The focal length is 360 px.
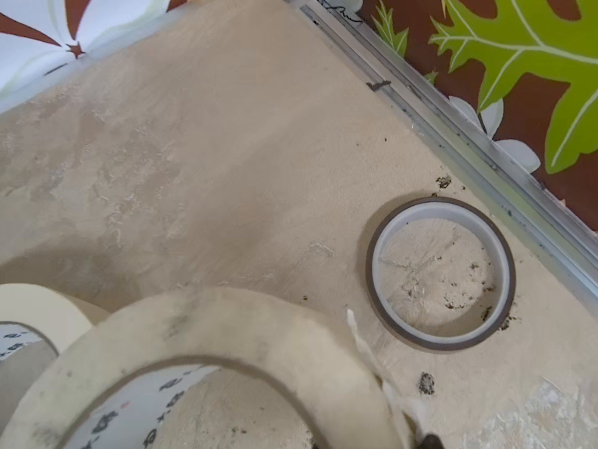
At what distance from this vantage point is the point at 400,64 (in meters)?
0.361

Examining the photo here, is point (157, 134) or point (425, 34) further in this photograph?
point (425, 34)

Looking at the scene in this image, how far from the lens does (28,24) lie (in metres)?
0.341

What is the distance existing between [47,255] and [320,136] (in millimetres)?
192

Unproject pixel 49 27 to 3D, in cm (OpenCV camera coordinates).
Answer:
(-19.2, -14.5, 35.0)

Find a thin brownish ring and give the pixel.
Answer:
(443, 271)

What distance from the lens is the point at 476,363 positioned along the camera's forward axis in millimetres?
195

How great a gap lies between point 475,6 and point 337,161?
0.148 meters

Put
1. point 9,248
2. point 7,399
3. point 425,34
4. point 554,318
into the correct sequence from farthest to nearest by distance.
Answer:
point 425,34 > point 9,248 > point 7,399 > point 554,318

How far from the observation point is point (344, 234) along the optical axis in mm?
242

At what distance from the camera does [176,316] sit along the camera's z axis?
99mm

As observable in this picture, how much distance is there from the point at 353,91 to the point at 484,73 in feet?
0.358

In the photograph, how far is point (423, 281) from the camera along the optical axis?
0.219 metres

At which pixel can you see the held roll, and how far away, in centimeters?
(219, 330), 9.4 centimeters

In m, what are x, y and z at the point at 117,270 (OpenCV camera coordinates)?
(-0.111, 0.029, 0.258)

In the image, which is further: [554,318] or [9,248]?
[9,248]

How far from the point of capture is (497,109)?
286mm

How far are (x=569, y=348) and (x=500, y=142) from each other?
18.2cm

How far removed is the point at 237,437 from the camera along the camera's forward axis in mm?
204
